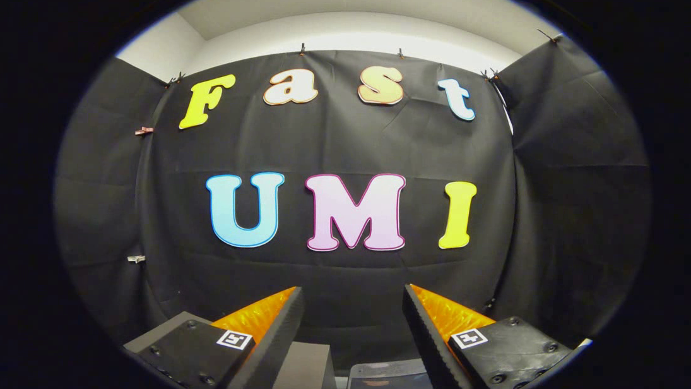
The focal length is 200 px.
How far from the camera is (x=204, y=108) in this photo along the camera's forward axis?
0.476 meters

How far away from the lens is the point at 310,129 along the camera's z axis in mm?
478

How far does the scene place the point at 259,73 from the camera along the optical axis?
50.1 cm

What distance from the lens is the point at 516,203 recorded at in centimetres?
47.2

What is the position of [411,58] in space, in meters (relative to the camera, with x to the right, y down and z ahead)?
(0.213, -0.540, 0.512)

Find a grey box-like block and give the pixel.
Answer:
[307, 375]

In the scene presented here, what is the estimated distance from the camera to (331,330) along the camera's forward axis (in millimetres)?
427

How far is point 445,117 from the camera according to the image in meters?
0.498

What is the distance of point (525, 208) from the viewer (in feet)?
1.449

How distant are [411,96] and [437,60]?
281 millimetres

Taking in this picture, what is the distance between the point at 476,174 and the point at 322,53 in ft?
2.148

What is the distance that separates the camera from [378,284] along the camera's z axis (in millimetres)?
444

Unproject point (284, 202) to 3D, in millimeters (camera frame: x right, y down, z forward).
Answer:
(-142, 20, 462)

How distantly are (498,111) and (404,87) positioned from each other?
377mm
